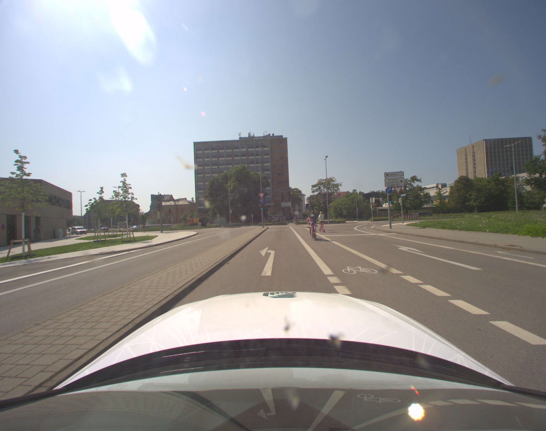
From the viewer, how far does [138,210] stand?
18.1 metres

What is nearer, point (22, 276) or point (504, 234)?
point (22, 276)

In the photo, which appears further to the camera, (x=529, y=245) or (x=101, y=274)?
(x=529, y=245)

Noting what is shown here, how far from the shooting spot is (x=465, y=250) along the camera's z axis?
322 inches

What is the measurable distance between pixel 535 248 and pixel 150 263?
14.2 m

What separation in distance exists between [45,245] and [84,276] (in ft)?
67.9

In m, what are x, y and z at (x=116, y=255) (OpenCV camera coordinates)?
(-8.00, 2.02, 10.22)

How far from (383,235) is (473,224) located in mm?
5637

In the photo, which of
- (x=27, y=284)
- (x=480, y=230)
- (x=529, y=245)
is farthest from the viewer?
(x=480, y=230)

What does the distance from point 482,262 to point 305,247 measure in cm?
614

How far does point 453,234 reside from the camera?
12.3 metres

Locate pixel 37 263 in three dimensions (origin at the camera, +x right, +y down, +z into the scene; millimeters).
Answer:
(-10272, 2095, 8761)

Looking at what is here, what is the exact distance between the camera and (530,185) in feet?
193

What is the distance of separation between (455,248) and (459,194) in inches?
2618

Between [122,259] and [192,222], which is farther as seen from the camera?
[192,222]

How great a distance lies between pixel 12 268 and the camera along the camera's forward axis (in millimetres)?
7931

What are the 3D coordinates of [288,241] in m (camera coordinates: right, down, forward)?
(0.74, 1.64, 12.52)

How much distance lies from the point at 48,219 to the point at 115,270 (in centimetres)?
3223

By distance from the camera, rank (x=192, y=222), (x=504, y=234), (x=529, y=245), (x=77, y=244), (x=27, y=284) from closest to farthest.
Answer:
1. (x=27, y=284)
2. (x=529, y=245)
3. (x=504, y=234)
4. (x=77, y=244)
5. (x=192, y=222)

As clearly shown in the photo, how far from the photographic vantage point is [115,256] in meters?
10.0

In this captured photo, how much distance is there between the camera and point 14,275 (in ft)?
22.4

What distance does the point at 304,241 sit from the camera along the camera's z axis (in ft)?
40.9

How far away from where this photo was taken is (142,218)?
75.6 meters
